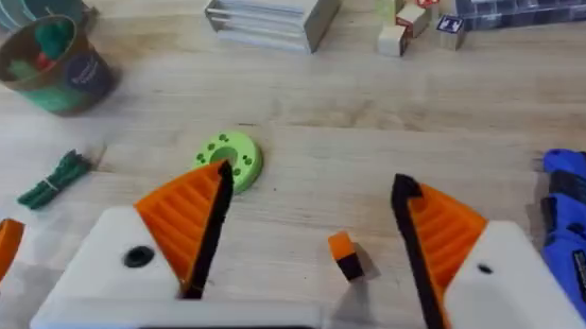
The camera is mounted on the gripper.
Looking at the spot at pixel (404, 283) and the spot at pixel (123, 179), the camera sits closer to the spot at pixel (404, 283).
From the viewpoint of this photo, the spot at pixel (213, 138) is 51.3 cm away.
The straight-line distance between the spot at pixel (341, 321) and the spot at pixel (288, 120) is 25.9 cm.
